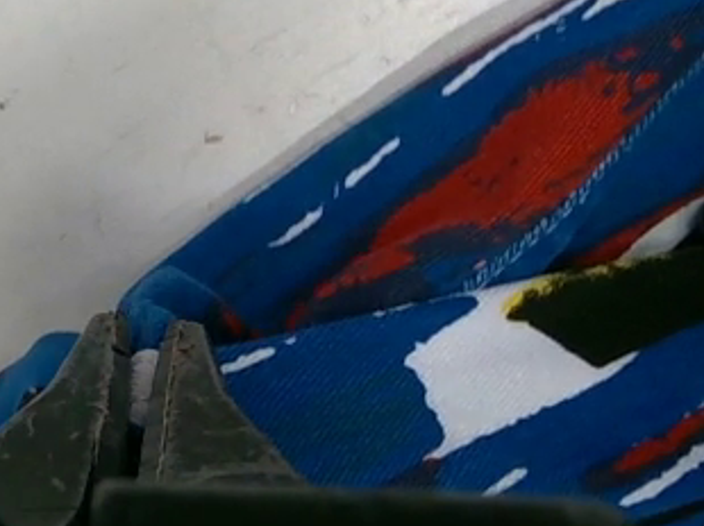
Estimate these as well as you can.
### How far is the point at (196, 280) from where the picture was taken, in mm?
roughly 197mm

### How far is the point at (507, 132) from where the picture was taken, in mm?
roughly 189mm

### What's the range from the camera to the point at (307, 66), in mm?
roughly 193mm

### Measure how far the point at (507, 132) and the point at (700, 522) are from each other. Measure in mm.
roughly 105mm

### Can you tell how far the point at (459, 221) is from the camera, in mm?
roughly 193mm

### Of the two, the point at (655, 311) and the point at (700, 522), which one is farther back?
the point at (700, 522)

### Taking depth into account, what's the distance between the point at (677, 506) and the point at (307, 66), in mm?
roughly 128mm

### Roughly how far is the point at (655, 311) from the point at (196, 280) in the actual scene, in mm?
roughly 95mm

